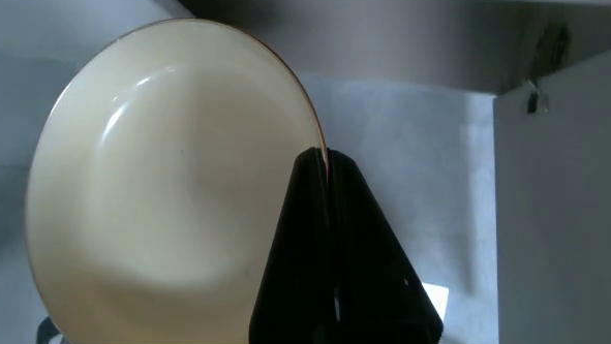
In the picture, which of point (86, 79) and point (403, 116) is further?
point (403, 116)

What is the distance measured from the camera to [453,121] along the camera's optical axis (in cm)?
61.3

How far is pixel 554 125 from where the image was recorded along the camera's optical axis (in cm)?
36.0

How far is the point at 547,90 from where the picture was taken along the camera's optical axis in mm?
377

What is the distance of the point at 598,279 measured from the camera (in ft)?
0.983

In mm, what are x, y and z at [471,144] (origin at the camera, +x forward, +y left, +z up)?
(613, -301, 51)

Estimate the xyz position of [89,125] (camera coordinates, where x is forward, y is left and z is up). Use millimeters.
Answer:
(181, 118, 25)

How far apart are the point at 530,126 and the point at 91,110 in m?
0.453

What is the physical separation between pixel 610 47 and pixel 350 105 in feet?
1.291

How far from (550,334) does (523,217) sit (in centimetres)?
13.3

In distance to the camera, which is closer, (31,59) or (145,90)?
(145,90)

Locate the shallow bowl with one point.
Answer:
(166, 181)

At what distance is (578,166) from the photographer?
1.060 feet

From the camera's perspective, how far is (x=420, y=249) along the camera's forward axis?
0.654 m

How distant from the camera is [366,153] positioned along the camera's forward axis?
64.5 cm

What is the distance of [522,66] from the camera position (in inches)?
16.90

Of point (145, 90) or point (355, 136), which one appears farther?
point (355, 136)

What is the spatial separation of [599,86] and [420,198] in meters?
0.368
